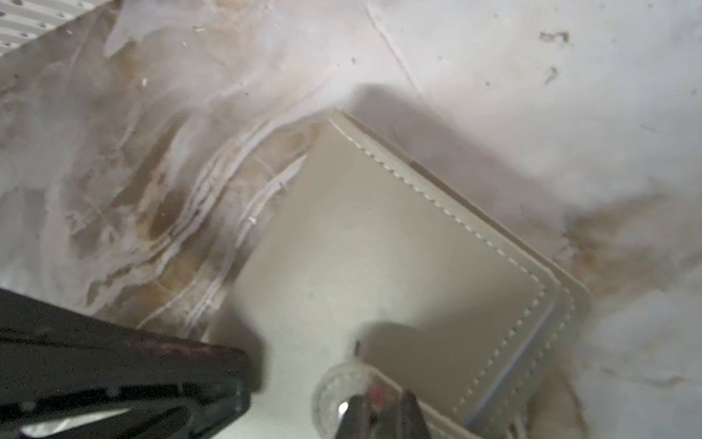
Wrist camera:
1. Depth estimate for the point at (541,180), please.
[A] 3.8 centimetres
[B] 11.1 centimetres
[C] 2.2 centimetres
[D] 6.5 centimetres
B
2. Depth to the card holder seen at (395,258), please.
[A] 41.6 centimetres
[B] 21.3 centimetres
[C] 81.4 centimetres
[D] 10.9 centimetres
D
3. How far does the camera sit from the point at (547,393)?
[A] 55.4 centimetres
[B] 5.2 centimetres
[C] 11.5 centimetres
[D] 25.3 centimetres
C
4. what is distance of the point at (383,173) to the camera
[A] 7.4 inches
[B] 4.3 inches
B
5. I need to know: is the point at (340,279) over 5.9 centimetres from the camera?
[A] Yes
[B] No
A
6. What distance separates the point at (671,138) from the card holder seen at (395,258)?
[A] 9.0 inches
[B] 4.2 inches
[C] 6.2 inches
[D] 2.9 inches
D
